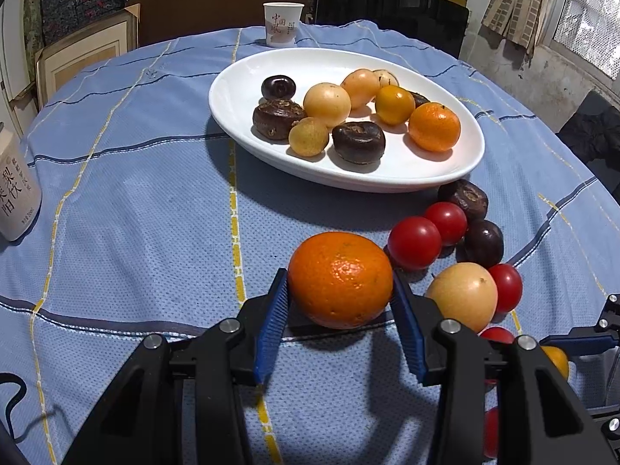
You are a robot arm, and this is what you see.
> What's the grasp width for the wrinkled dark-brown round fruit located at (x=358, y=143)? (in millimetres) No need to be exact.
37 millimeters
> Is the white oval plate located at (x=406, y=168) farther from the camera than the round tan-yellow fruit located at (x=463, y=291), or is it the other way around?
The white oval plate
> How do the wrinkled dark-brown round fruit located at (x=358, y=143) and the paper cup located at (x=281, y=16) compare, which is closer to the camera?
The wrinkled dark-brown round fruit
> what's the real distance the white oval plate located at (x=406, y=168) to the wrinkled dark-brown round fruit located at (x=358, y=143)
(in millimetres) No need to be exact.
49 millimeters
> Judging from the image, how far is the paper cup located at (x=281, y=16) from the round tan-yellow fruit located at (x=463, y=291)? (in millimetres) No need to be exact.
468 millimeters
